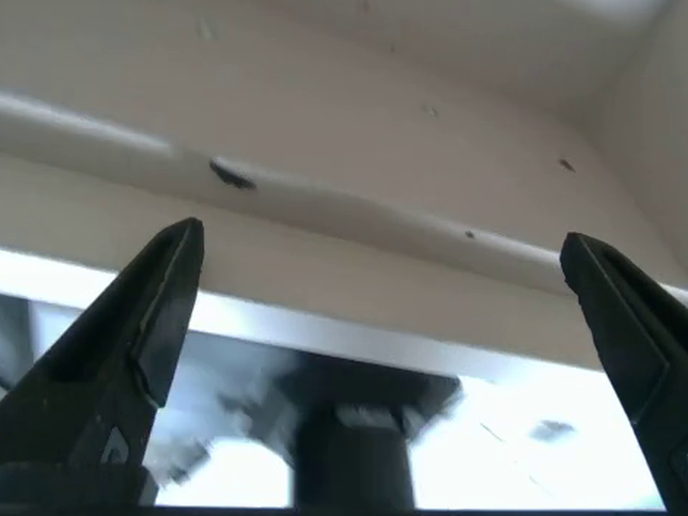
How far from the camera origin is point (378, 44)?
9.44 inches

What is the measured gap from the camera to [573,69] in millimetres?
251

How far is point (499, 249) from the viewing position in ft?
0.55

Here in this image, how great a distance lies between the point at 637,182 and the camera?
0.22 metres

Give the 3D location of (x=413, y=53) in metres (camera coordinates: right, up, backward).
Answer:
(0.036, 0.106, -0.245)

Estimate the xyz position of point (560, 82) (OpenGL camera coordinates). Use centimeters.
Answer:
(11.8, 9.5, -25.6)

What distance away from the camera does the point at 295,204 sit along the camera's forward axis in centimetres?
15.4

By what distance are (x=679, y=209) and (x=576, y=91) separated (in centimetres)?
9.6

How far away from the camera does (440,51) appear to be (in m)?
0.25

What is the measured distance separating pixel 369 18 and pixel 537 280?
0.496ft

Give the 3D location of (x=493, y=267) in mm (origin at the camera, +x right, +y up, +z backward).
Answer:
(54, -3, -171)

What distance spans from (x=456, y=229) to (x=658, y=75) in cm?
14.6

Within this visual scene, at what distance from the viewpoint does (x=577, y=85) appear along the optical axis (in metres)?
0.26

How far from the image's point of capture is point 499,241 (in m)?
0.17

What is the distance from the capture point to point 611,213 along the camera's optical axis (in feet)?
0.67

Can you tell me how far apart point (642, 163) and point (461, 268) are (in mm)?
117

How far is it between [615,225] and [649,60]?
9.4 cm

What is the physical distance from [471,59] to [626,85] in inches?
3.12
